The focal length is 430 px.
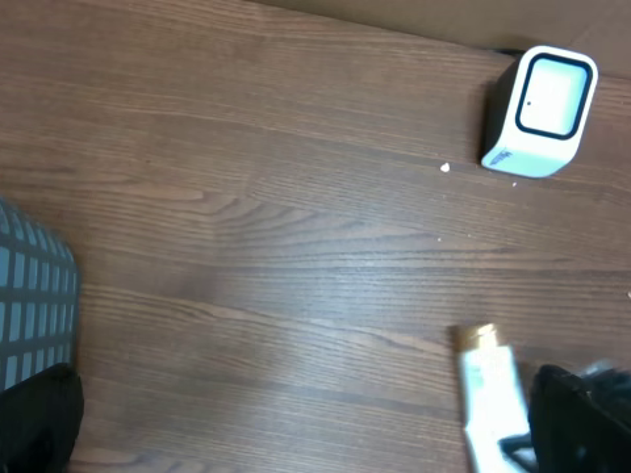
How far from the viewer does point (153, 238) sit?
0.468 m

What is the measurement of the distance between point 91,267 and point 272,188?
21.8 centimetres

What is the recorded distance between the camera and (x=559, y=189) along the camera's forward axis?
537 mm

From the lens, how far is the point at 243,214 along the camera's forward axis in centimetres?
48.5

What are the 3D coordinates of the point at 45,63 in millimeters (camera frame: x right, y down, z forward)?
(-319, -204, 488)

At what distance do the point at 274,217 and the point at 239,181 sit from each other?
2.26 inches

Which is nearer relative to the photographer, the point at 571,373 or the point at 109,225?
the point at 109,225

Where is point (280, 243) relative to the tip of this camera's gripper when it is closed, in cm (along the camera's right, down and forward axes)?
(-3.5, -2.6, 38.9)

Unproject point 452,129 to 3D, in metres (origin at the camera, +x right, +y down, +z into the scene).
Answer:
(0.169, -0.132, 0.534)

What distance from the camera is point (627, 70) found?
1.844ft

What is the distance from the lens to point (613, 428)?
0.070 m

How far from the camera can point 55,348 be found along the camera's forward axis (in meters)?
0.358

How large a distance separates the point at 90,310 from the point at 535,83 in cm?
53.9

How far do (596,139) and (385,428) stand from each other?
0.446 m

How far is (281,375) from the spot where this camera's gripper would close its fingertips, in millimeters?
384

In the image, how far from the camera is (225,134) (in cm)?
49.9

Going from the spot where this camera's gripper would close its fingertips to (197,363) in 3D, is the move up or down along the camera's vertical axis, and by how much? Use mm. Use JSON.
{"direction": "down", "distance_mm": 102}

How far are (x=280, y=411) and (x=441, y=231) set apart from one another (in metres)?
0.273

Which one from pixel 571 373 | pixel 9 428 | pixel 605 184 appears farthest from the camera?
pixel 605 184

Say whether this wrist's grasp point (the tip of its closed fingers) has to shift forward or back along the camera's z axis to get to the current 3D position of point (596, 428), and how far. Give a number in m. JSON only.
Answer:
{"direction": "back", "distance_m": 0.023}

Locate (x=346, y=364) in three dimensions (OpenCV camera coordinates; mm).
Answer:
(33, 141, 470)

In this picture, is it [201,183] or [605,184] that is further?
[605,184]

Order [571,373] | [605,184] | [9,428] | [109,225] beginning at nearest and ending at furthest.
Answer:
[9,428], [109,225], [571,373], [605,184]

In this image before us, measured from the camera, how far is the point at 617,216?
540 mm

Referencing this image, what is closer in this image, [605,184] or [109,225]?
[109,225]

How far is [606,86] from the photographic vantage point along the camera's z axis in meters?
0.572

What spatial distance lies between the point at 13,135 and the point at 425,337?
520 millimetres
